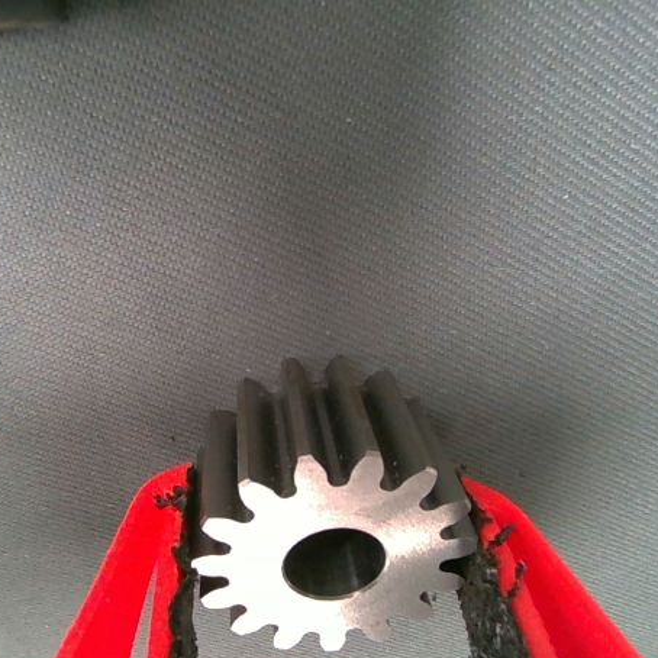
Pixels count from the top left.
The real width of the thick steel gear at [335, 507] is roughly 37 millimeters.
